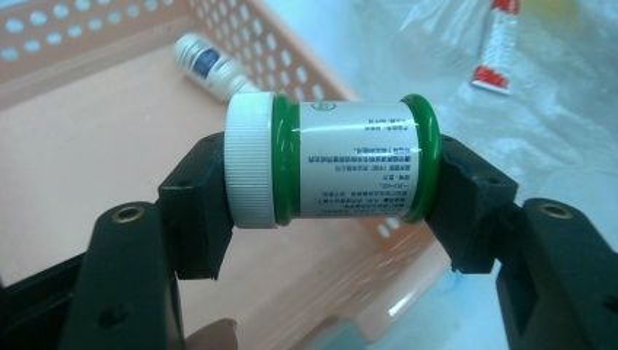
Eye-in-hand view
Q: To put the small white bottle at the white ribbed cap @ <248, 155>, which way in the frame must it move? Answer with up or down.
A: down
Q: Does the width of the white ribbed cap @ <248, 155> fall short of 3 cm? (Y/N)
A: Y
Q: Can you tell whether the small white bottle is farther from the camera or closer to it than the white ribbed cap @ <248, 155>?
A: farther
